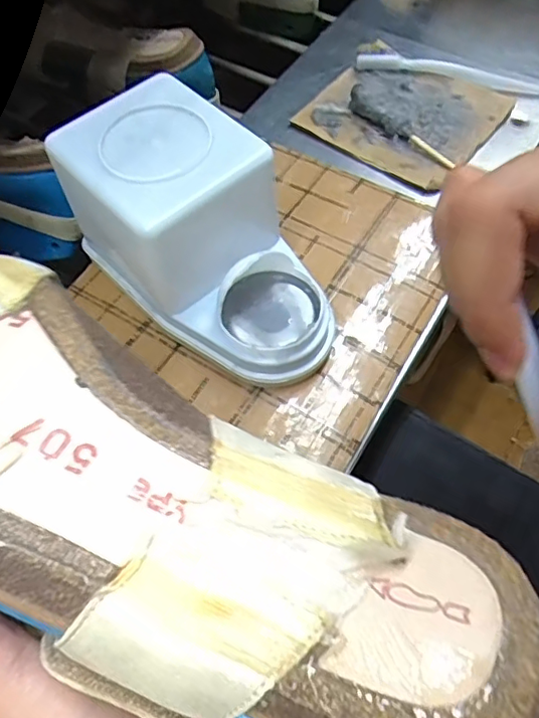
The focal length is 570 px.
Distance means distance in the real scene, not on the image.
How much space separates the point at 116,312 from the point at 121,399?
255 millimetres

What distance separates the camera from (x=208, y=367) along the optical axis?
0.37 metres

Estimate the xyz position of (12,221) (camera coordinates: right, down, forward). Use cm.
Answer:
(-21.3, -11.4, 47.0)

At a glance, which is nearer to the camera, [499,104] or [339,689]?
[339,689]

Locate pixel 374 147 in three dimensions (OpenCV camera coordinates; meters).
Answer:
(0.088, -0.178, 0.476)

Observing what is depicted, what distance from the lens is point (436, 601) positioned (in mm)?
125

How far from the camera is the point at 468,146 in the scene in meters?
0.47

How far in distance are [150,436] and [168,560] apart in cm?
3.3

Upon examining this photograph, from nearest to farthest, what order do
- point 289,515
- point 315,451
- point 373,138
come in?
point 289,515, point 315,451, point 373,138

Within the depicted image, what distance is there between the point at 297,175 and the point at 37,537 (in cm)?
38.3

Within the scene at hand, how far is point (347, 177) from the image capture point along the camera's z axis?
45.5 cm

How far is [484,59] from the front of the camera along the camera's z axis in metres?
0.53

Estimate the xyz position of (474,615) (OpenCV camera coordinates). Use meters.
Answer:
(0.044, 0.056, 0.122)

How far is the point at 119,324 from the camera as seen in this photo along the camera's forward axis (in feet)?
1.28

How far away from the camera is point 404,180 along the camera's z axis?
0.46m

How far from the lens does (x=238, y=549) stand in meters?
0.13

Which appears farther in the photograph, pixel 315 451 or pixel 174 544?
pixel 315 451

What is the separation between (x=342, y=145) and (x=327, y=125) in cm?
2.4

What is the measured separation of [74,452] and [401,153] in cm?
41.0

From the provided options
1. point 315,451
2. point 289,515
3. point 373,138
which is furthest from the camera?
point 373,138

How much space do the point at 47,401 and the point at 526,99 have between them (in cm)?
51.9

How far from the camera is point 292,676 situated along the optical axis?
117 millimetres

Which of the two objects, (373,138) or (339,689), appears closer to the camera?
(339,689)
